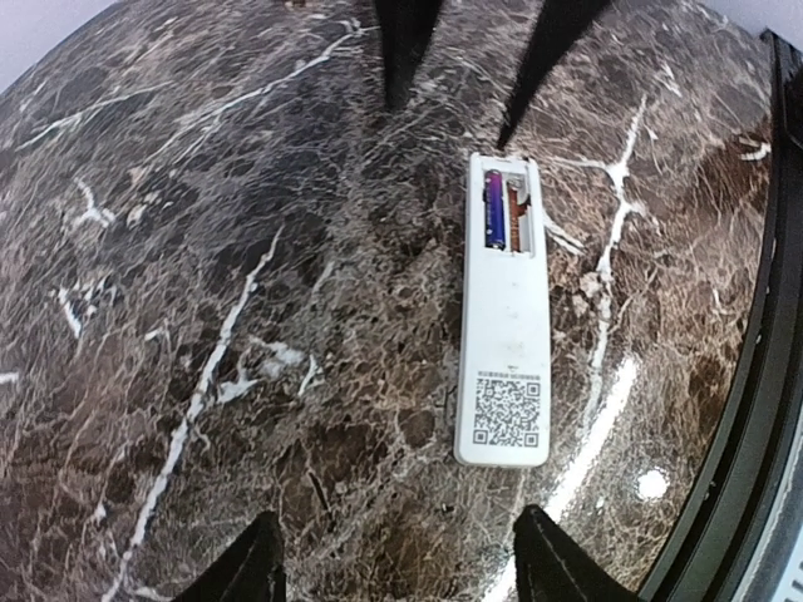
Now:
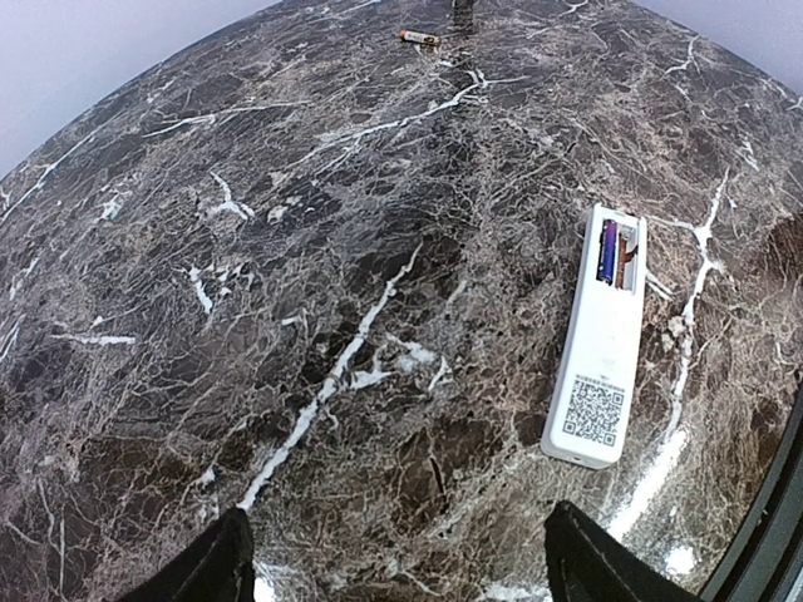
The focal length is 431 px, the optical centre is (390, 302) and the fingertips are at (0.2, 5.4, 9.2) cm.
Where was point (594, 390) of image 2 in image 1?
[502, 385]
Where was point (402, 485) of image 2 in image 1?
[283, 505]
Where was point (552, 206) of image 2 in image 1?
[433, 160]
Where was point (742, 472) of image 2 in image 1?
[681, 446]
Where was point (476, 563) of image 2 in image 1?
[375, 582]
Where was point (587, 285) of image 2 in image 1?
[476, 254]
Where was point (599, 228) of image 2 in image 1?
[480, 183]
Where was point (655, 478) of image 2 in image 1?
[575, 468]
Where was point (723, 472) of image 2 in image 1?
[658, 449]
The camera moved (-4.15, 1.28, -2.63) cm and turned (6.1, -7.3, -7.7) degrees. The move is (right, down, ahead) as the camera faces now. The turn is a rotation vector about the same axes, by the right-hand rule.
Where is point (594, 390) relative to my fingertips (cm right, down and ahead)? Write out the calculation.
Match in image 1: (502, 385)
Lens distortion: too large to triangulate
Depth by eye: about 17.6 cm
Right of the camera: about 9.1 cm
Down from the camera: about 3.9 cm
Offset = (right, down, depth) - fingertips = (9.1, 3.9, 17.6) - (0.2, 5.4, 9.2) = (8.9, -1.5, 8.4) cm
Is that point where the fingertips would close? no
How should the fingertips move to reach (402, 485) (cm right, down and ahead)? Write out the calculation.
Match in image 1: (283, 505)
Lens distortion: too large to triangulate
Depth by eye: about 18.4 cm
Right of the camera: about 0.5 cm
Down from the camera: about 8.3 cm
Offset = (right, down, depth) - fingertips = (0.5, 8.3, 18.4) - (0.2, 5.4, 9.2) = (0.3, 2.9, 9.2) cm
Is that point where the fingertips would close? no
